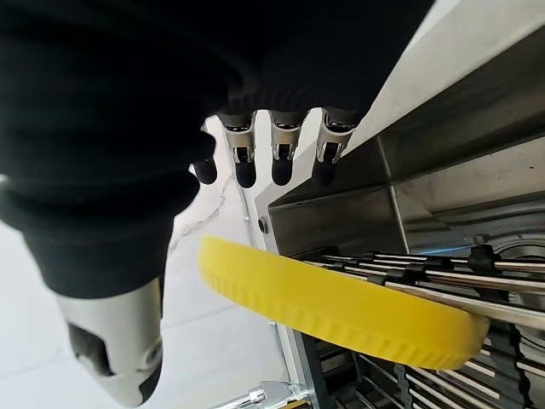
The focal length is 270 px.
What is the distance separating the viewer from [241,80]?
72mm

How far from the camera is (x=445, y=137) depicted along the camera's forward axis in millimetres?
180

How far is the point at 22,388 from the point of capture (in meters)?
0.47

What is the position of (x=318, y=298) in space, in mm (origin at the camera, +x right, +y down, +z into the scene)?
(27, 37, 122)

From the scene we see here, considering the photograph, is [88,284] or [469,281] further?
[469,281]

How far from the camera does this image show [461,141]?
0.19 metres

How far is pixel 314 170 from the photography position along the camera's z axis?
0.17 m

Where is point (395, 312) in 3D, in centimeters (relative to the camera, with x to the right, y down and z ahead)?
(5.9, 4.1, 11.6)

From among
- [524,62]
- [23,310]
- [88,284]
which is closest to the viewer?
[88,284]

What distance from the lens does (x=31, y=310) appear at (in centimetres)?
47.6

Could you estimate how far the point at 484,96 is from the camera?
0.414ft

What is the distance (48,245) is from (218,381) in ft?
1.90

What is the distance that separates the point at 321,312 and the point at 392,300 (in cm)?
3.1

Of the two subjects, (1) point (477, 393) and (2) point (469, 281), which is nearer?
(2) point (469, 281)

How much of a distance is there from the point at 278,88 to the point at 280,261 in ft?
0.26

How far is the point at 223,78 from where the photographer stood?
0.06 m

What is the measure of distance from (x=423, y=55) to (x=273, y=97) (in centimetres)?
8.9

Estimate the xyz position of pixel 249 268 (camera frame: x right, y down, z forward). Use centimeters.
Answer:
(-0.5, 2.7, 14.1)

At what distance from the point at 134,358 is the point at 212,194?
47.7 centimetres

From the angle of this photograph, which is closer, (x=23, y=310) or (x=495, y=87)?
(x=495, y=87)

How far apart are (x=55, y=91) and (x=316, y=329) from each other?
0.400 ft

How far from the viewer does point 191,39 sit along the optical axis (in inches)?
1.87

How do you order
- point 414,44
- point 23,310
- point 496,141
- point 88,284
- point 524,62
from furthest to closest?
point 23,310 > point 496,141 > point 414,44 > point 524,62 > point 88,284
